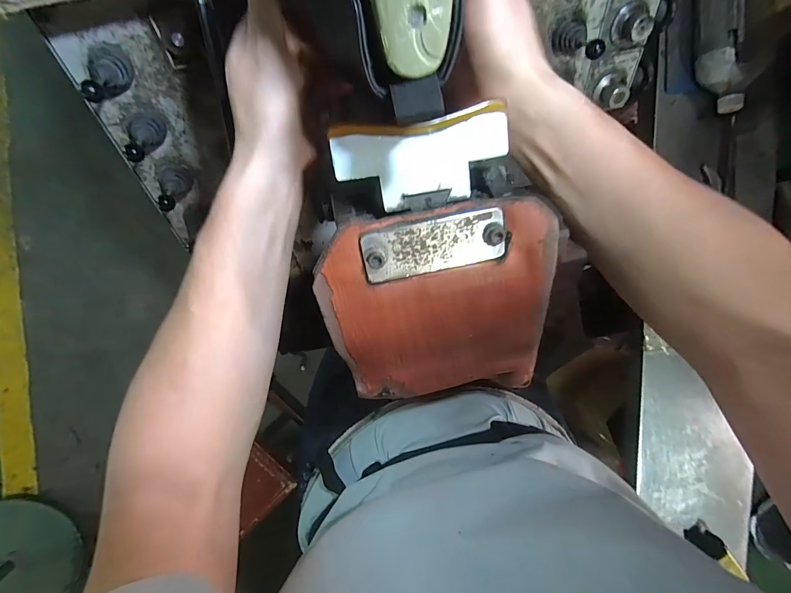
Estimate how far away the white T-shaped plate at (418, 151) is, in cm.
21.1
